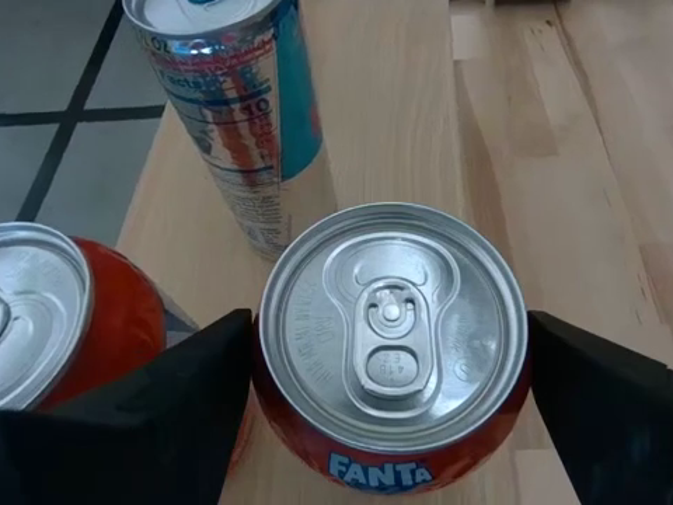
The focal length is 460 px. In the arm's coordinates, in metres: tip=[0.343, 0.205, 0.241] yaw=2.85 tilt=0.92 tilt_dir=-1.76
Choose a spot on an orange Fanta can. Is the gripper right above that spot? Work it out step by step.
Orange Fanta can: pixel (390, 337)
Going straight down, the gripper lands at: (401, 336)
Offset right in the image ≈ -0.002 m
Offset up in the image ≈ -0.008 m
Image right, in the arm's axes = (cos(yaw), sin(yaw)) = (cos(2.85), sin(2.85)) = (-0.958, 0.287)
Image up, in the arm's axes = (-sin(yaw), cos(yaw)) = (-0.287, -0.958)
Move = offset right · image right + offset up · image up = -0.002 · (-0.958, 0.287) + (-0.008) · (-0.287, -0.958) = (0.004, 0.007) m
New position = tip + move = (0.343, 0.205) + (0.004, 0.007) = (0.347, 0.212) m
Distance to move = √(0.004² + 0.007²) = 0.008 m
Lined up (within 0.02 m)? 0.008 < 0.02, so yes
